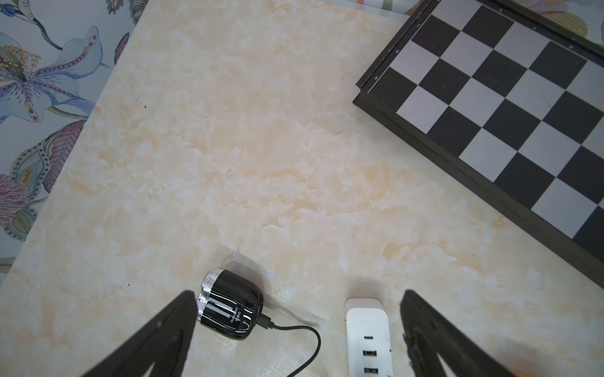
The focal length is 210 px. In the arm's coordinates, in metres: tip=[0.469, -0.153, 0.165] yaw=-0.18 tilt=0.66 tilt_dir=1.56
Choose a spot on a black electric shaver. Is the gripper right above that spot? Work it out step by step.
Black electric shaver: pixel (229, 300)
Spot straight below the gripper: (316, 255)
Error right in the image ≈ -0.089 m
Error up in the image ≈ -0.040 m
Image right, in the arm's axes = (cos(yaw), sin(yaw)) = (cos(-0.18), sin(-0.18)) = (0.984, -0.179)
Image up, in the arm's axes = (-sin(yaw), cos(yaw)) = (0.179, 0.984)
Move = error right × image right + error up × image up = -0.089 × (0.984, -0.179) + (-0.040) × (0.179, 0.984) = (-0.095, -0.023) m
Goal = tip + move = (0.469, -0.153) + (-0.095, -0.023) = (0.374, -0.176) m
Distance to move = √((-0.095)² + (-0.023)²) = 0.098 m
Lined up (within 0.02 m)? 0.098 ≥ 0.02, so no
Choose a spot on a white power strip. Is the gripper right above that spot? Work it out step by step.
White power strip: pixel (368, 327)
Spot straight below the gripper: (316, 255)
Error right in the image ≈ 0.050 m
Error up in the image ≈ -0.058 m
Image right, in the arm's axes = (cos(yaw), sin(yaw)) = (cos(-0.18), sin(-0.18)) = (0.984, -0.179)
Image up, in the arm's axes = (-sin(yaw), cos(yaw)) = (0.179, 0.984)
Move = error right × image right + error up × image up = 0.050 × (0.984, -0.179) + (-0.058) × (0.179, 0.984) = (0.039, -0.066) m
Goal = tip + move = (0.469, -0.153) + (0.039, -0.066) = (0.508, -0.219) m
Distance to move = √(0.039² + (-0.066)²) = 0.077 m
Lined up (within 0.02 m)? 0.077 ≥ 0.02, so no
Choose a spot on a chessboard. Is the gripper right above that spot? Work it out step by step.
Chessboard: pixel (483, 84)
Spot straight below the gripper: (316, 255)
Error right in the image ≈ 0.169 m
Error up in the image ≈ 0.160 m
Image right, in the arm's axes = (cos(yaw), sin(yaw)) = (cos(-0.18), sin(-0.18)) = (0.984, -0.179)
Image up, in the arm's axes = (-sin(yaw), cos(yaw)) = (0.179, 0.984)
Move = error right × image right + error up × image up = 0.169 × (0.984, -0.179) + 0.160 × (0.179, 0.984) = (0.195, 0.127) m
Goal = tip + move = (0.469, -0.153) + (0.195, 0.127) = (0.664, -0.026) m
Distance to move = √(0.195² + 0.127²) = 0.233 m
Lined up (within 0.02 m)? 0.233 ≥ 0.02, so no
